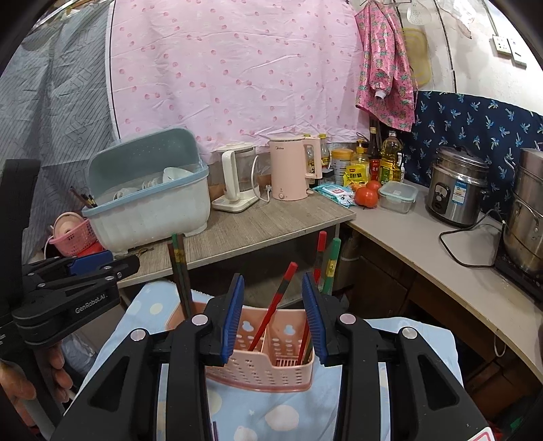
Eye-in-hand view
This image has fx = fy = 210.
[request] From the camera, how far is the spot at pixel x=126, y=322? Give it in mm.
[reply] Close to 367 mm.
[request] Can you tell how far the spot at pixel x=157, y=364 is from the camera? Give it in mm.
[reply] It's about 61 mm away.
[request] Tell me the distance from the viewpoint to the spot at pixel x=258, y=75. Give it in mm.
[reply] It's roughly 675 mm from the lens.
[request] Quick one: the spot at pixel x=136, y=335 nearer the lens than the spot at pixel x=444, y=222?
[reply] Yes.
[request] What is the depth value of the spot at pixel x=263, y=147? Give it in mm.
[reply] Somewhere near 832 mm.
[request] In this image, is the spot at pixel x=332, y=90 over 600 mm away from the camera?
[reply] Yes.
